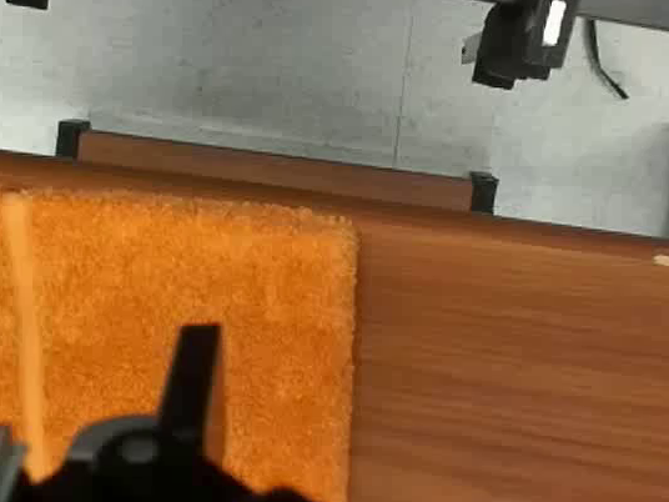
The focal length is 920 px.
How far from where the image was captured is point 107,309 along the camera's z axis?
38.0cm

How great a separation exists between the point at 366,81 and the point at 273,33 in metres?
0.125

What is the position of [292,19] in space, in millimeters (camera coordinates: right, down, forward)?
(-50, -276, 1092)

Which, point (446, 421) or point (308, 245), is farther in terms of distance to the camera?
point (446, 421)

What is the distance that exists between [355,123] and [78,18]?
358mm

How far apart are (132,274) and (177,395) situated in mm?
254

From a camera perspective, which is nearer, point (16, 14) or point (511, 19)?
point (511, 19)

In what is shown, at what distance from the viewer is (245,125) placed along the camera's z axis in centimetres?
112.4

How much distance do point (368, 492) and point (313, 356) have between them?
0.261ft

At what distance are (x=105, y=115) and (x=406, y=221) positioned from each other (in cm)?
81.9

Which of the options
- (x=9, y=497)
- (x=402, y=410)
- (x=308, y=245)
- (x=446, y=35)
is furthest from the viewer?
(x=446, y=35)

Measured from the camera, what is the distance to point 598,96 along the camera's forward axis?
1097mm

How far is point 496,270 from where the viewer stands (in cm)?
39.1

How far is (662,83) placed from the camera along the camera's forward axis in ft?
3.579

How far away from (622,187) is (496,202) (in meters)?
0.152

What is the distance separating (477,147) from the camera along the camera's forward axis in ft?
3.665

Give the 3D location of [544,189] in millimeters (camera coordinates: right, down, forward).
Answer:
(256, -75, 1124)

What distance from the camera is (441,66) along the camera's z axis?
109.8 cm

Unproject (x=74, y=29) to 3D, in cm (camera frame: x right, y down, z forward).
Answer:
(-31.6, -26.8, 110.6)

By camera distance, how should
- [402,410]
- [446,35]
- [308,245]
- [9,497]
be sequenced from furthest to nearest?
[446,35]
[402,410]
[308,245]
[9,497]

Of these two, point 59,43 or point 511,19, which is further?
point 59,43

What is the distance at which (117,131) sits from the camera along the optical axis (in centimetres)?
111.9

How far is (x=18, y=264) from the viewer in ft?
1.219
